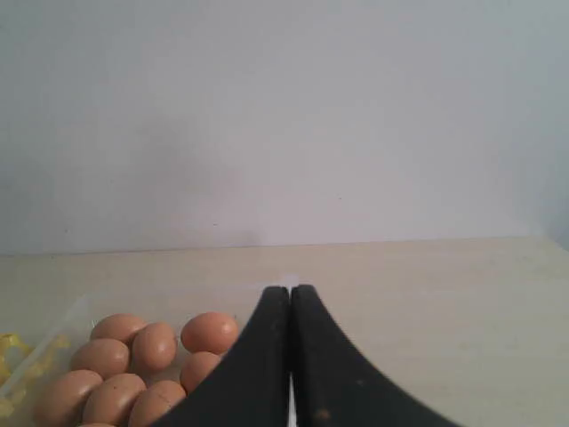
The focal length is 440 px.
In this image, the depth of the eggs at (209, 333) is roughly 44.2 centimeters.
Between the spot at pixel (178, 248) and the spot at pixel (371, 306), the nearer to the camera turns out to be the spot at pixel (371, 306).
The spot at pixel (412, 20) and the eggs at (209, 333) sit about 47.0 centimeters from each other.
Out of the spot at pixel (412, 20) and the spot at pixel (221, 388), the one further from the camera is the spot at pixel (412, 20).
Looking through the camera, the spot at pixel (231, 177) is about 68.0 centimeters away.
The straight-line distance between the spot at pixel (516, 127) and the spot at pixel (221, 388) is 68.8 centimeters.
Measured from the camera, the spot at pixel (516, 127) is 64.8 centimeters away.
